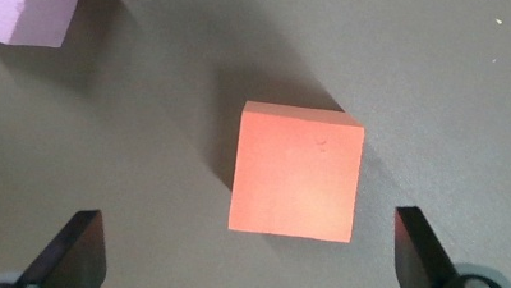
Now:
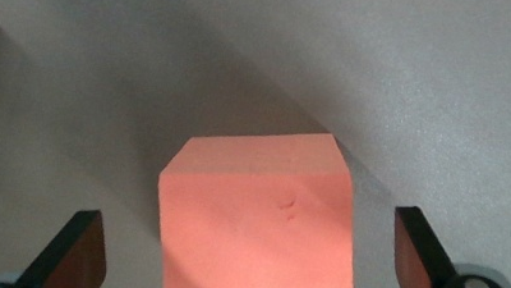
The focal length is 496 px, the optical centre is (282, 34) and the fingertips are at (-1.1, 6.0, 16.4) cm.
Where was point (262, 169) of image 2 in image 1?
[308, 118]
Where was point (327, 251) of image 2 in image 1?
[342, 176]
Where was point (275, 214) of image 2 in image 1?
[313, 146]
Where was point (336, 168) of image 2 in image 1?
[355, 125]
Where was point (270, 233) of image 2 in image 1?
[307, 159]
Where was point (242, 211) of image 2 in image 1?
[292, 142]
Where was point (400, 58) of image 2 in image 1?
[400, 67]
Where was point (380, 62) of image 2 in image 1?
[386, 68]
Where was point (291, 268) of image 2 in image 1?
[318, 183]
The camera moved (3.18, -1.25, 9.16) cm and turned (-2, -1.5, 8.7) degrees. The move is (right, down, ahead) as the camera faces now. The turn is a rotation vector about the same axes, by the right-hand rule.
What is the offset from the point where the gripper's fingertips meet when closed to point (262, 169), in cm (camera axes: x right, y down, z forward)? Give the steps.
Same point in image 1: (308, 118)
Lens distortion: small
Without the rotation = (308, 118) rotated by (2, 1.5, -8.7) degrees = (332, 95)
Shift in y = 95 − 169 = -74 px
Pixels from centre = 95 − 34 = 61 px
Depth = (focal length × move down − pixels from centre × move ahead) ÷ shift = (496 × (-1.25) − 61 × 9.16) ÷ (-74) = (-620 − 558.76) ÷ (-74) = -1178.76 ÷ (-74) = 15.9 cm
Right of the camera = (x − centre x) × depth ÷ focal length = (262 − 282) × 15.9 ÷ 496 = -0.6 cm
Down from the camera = (y − centre y) × depth ÷ focal length = (169 − 34) × 15.9 ÷ 496 = 4.3 cm
Offset = (right, down, depth) − fingertips = (-0.6, 4.3, 15.9) − (-1.1, 6.0, 16.4) = (0.5, -1.7, -0.5) cm
Between the fingers? maybe
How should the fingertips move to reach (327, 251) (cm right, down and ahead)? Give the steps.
Same point in image 1: (342, 176)
Lens distortion: small
Without the rotation = (342, 176) rotated by (2, 1.5, -8.7) degrees = (374, 146)
Shift in y = 146 − 251 = -105 px
Pixels from centre = 146 − 34 = 112 px
Depth = (focal length × move down − pixels from centre × move ahead) ÷ shift = (496 × (-1.25) − 112 × 9.16) ÷ (-105) = (-620 − 1025.92) ÷ (-105) = -1645.92 ÷ (-105) = 15.7 cm
Right of the camera = (x − centre x) × depth ÷ focal length = (327 − 282) × 15.7 ÷ 496 = 1.4 cm
Down from the camera = (y − centre y) × depth ÷ focal length = (251 − 34) × 15.7 ÷ 496 = 6.9 cm
Offset = (right, down, depth) − fingertips = (1.4, 6.9, 15.7) − (-1.1, 6.0, 16.4) = (2.5, 0.9, -0.7) cm
Between the fingers? maybe
